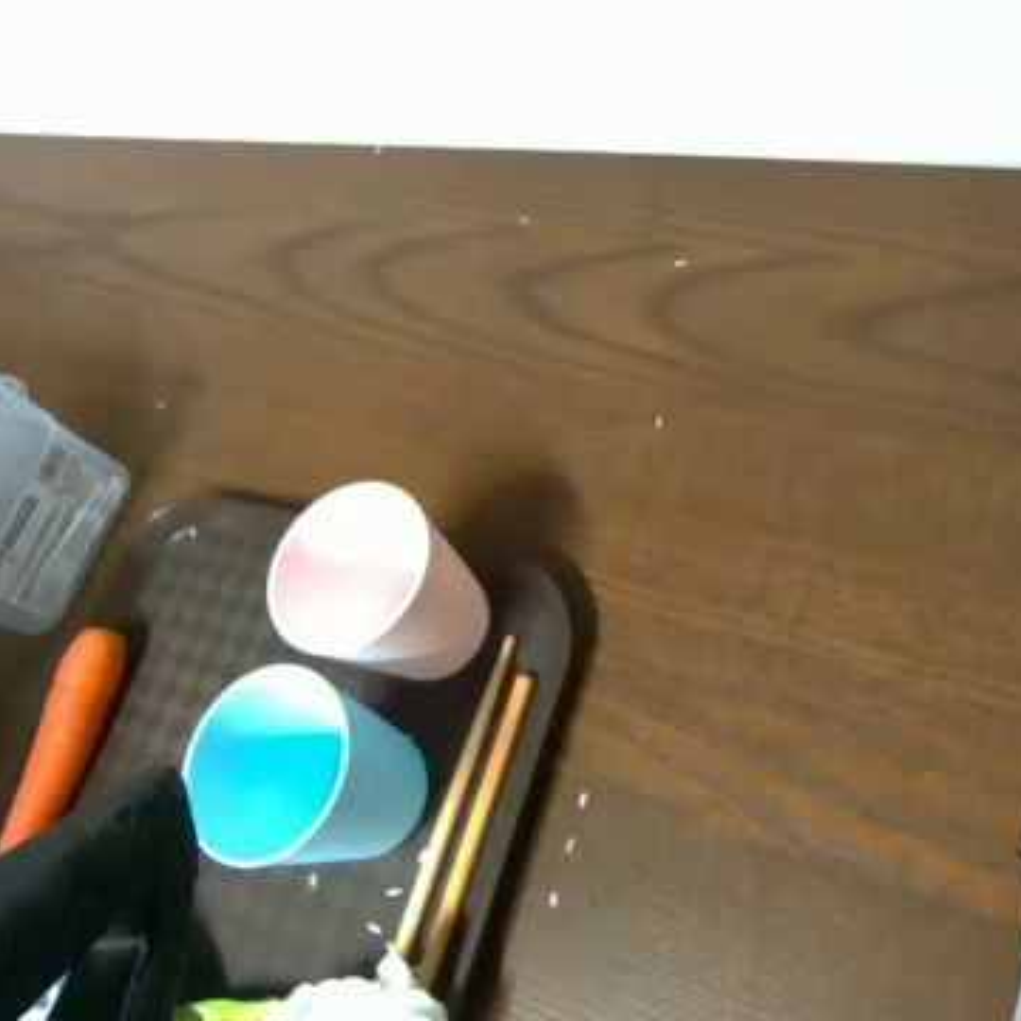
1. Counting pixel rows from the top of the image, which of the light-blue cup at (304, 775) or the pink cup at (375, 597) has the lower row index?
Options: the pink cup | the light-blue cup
the pink cup
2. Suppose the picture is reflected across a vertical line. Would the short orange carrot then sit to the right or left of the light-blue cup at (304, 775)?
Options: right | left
right
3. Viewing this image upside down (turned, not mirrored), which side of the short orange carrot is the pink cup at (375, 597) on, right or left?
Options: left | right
left
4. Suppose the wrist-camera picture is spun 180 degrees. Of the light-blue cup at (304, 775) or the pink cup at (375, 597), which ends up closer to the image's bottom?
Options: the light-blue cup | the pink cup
the pink cup
